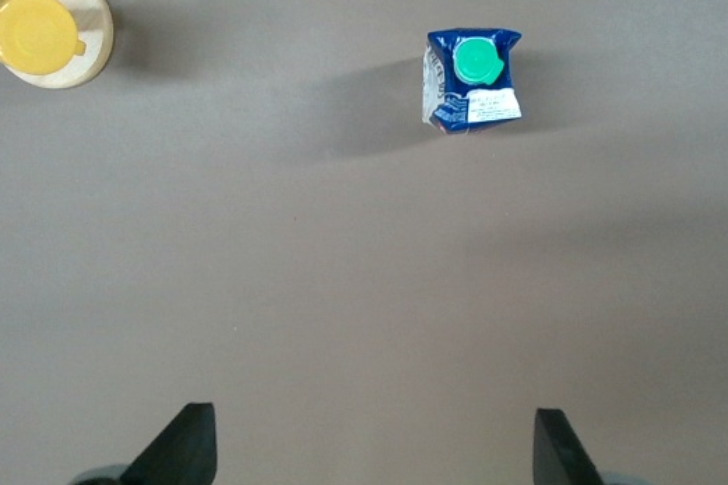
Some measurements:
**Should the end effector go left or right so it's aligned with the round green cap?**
Right.

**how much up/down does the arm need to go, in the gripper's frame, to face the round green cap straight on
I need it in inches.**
6.4 in up.

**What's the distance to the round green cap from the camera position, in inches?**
15.1 in.

